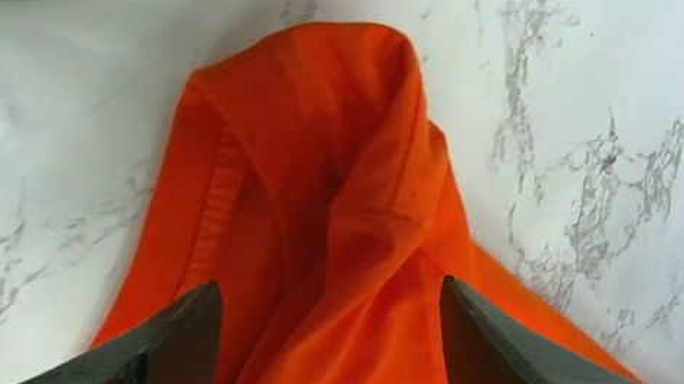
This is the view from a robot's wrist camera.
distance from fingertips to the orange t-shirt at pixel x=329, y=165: 5 cm
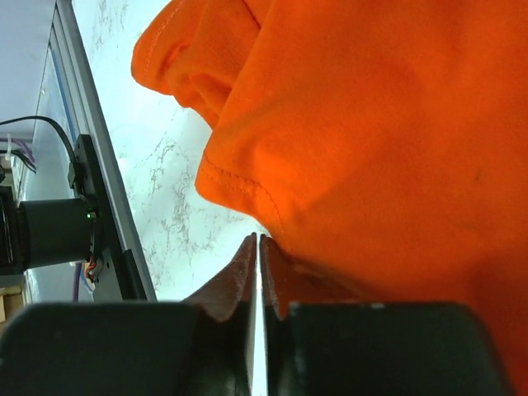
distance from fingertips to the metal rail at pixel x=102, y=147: 25 cm
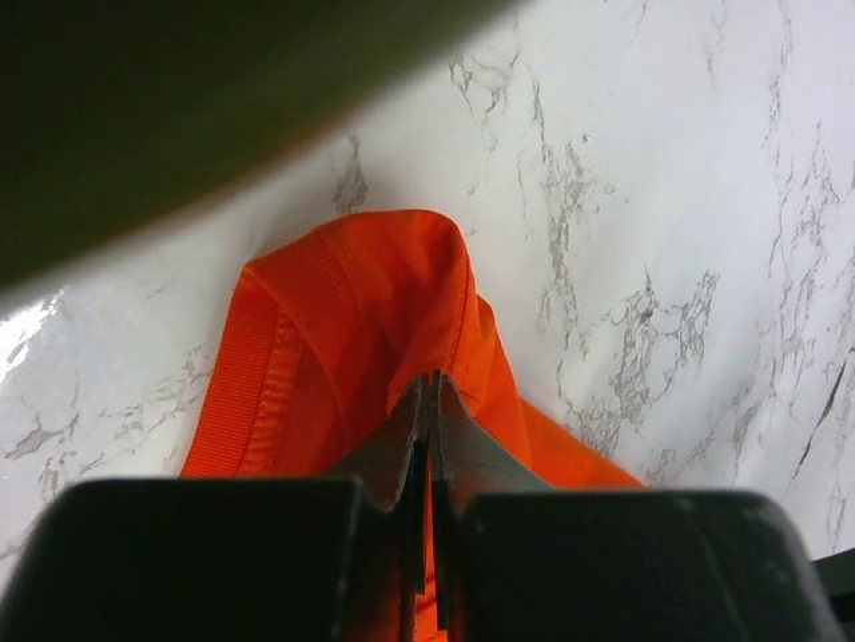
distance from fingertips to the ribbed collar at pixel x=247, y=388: 6 cm
